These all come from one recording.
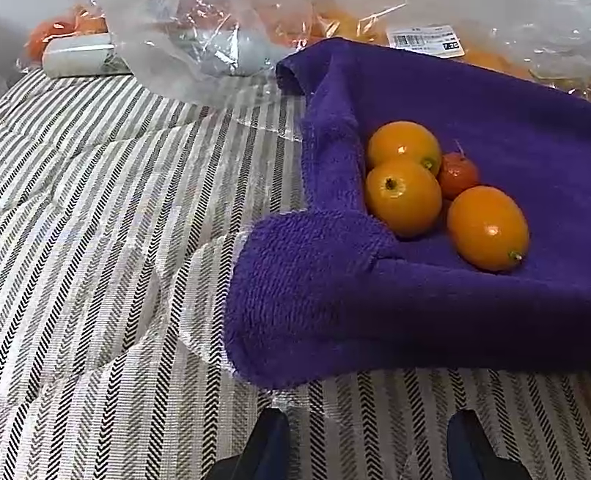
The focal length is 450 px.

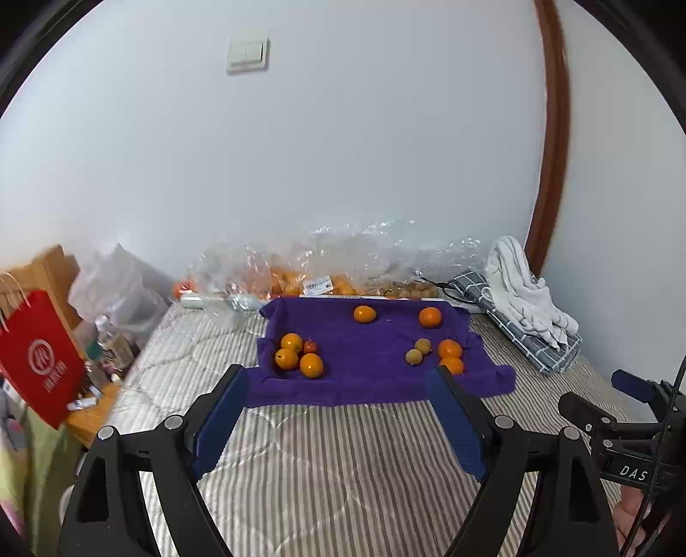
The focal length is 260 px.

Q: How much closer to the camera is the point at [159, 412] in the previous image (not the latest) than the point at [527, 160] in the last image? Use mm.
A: 395
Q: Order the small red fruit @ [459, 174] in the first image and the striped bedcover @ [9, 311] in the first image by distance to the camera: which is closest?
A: striped bedcover
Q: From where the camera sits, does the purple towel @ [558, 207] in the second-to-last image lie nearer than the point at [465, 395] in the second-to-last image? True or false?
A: False
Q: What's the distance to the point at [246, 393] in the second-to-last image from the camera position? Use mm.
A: 131
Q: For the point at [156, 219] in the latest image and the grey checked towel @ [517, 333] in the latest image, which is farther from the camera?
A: point at [156, 219] in the latest image
